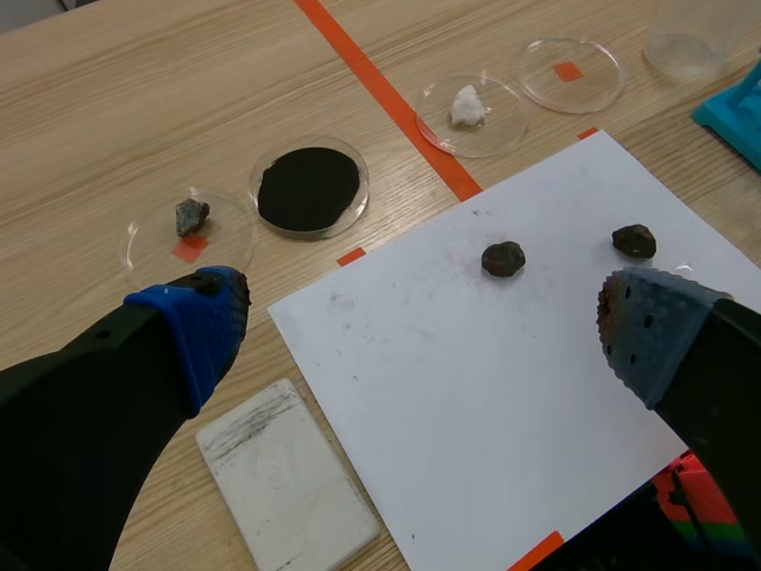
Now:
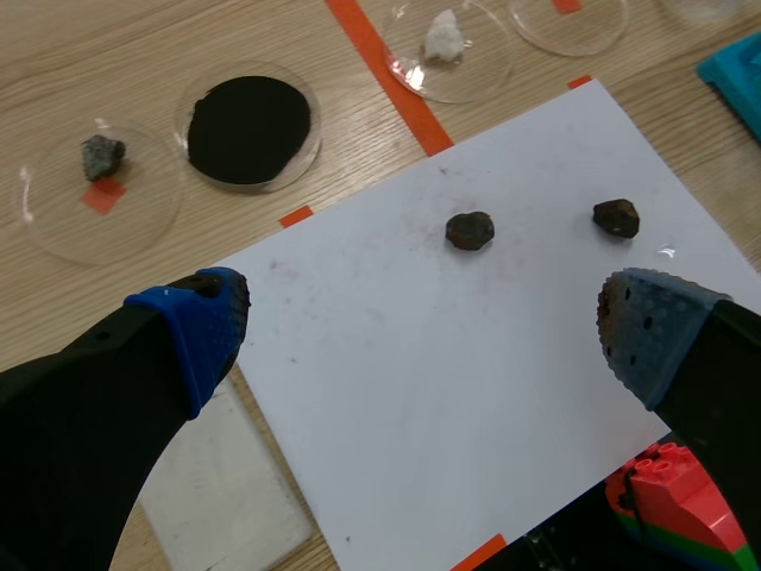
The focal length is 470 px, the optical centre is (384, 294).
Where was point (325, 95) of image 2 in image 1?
[370, 158]
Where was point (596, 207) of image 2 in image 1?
[614, 233]
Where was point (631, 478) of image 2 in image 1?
[679, 474]
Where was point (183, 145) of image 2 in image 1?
[255, 204]
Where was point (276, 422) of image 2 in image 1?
[342, 431]
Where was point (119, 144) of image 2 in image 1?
[205, 205]
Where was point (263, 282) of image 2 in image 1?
[325, 312]
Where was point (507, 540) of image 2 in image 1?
[564, 537]
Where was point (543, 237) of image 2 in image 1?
[570, 262]
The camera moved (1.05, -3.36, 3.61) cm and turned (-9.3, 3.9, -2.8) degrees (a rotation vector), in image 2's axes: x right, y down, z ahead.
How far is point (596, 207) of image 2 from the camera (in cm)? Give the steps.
In image 1: (614, 233)
Lens distortion: small
Without the rotation = (614, 233) rotated by (9.3, -3.9, 2.8) degrees = (587, 167)
Shift in y = 167 - 207 = -40 px
Pixels from centre = 167 - 294 = -127 px
Depth = (focal length * move down - pixels from centre * move ahead) / shift = (470 * (-3.36) - (-127) * 3.61) / (-40) = (-1579.2 - (-458.47)) / (-40) = -1120.73 / (-40) = 28.0 cm
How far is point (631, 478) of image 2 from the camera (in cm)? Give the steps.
In image 1: (679, 474)
Lens distortion: small
Without the rotation = (679, 474) rotated by (9.3, -3.9, 2.8) degrees = (617, 398)
Shift in y = 398 - 478 = -80 px
Pixels from centre = 398 - 294 = 104 px
Depth = (focal length * move down - pixels from centre * move ahead) / shift = (470 * (-3.36) - 104 * 3.61) / (-80) = (-1579.2 - 375.44) / (-80) = -1954.64 / (-80) = 24.4 cm
